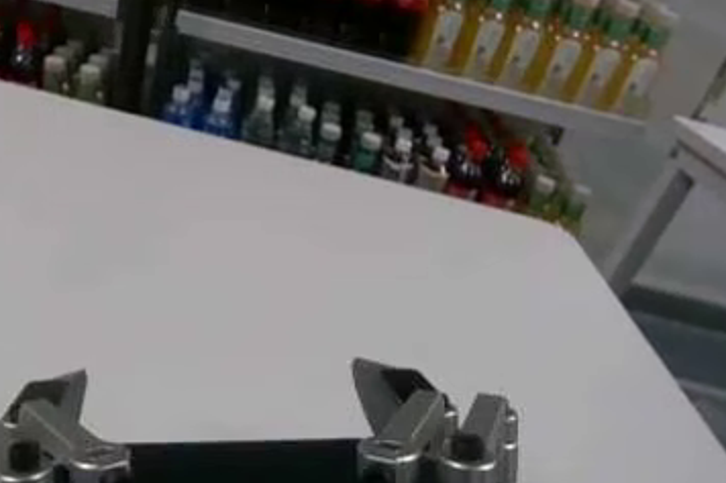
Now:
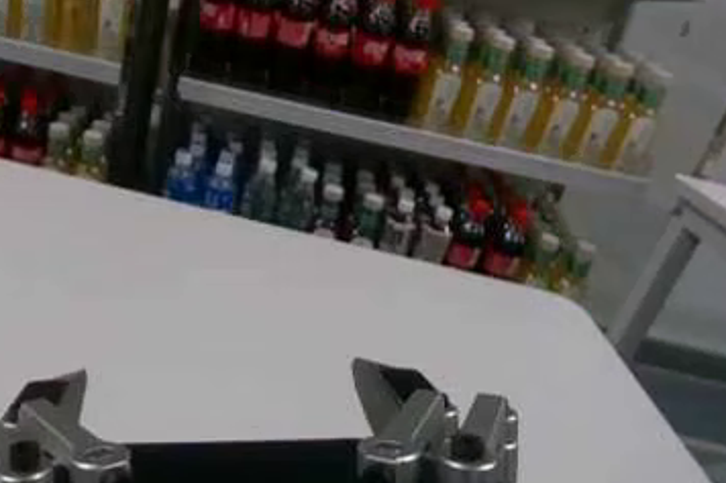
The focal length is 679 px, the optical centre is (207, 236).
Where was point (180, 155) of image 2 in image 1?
[177, 92]
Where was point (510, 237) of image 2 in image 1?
[506, 179]
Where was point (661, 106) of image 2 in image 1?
[664, 48]
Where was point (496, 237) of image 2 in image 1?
[492, 178]
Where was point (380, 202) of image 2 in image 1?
[377, 142]
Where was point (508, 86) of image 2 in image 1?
[511, 25]
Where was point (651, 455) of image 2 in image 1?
[627, 372]
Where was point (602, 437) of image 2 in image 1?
[581, 354]
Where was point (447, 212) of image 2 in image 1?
[444, 153]
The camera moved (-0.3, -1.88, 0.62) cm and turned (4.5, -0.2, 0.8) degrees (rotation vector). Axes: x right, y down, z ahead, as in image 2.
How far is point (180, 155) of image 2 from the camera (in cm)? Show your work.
Match in image 1: (177, 92)
Lens distortion: small
Without the rotation = (177, 92) rotated by (-4.5, 0.2, -0.8) degrees = (178, 147)
Parallax in y = 147 - 155 = -8 px, too small to triangulate
Depth by eye ≈ 133.3 cm
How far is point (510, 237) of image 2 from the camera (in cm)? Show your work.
Match in image 1: (506, 179)
Lens distortion: small
Without the rotation = (506, 179) rotated by (-4.5, 0.2, -0.8) degrees = (507, 228)
Parallax in y = 228 - 237 = -9 px, too small to triangulate
Depth by eye ≈ 129.3 cm
